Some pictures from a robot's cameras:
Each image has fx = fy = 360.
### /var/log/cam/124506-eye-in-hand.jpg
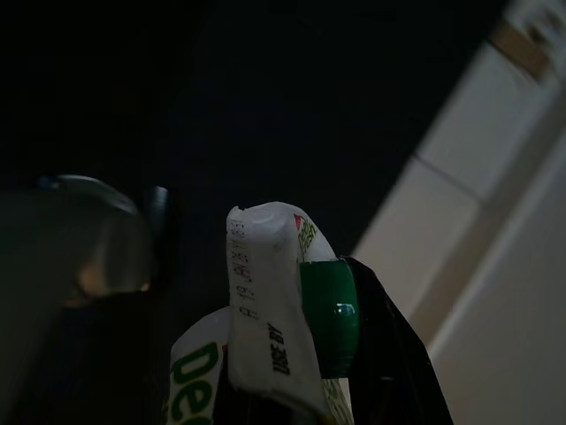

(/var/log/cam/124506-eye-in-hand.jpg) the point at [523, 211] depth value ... 59.1 cm
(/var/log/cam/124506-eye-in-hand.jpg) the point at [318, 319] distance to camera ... 7.1 cm
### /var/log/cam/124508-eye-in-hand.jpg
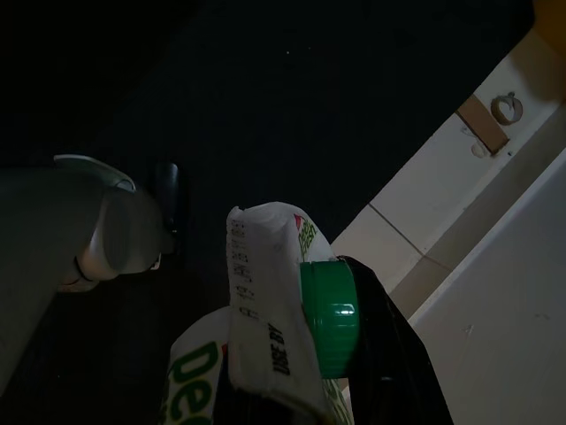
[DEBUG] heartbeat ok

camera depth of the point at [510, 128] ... 70.3 cm
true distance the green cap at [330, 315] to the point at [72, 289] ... 25.9 cm
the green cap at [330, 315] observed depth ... 7.0 cm
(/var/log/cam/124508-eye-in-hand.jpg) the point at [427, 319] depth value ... 61.2 cm
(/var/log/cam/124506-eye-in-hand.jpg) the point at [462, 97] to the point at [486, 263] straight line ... 30.3 cm
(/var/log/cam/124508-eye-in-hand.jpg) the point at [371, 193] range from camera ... 68.6 cm
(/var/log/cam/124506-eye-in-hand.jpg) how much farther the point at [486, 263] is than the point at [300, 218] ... 54.3 cm
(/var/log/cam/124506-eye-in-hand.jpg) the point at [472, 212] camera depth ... 69.1 cm
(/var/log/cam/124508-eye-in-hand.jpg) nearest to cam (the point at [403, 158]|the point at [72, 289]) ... The point at [72, 289]
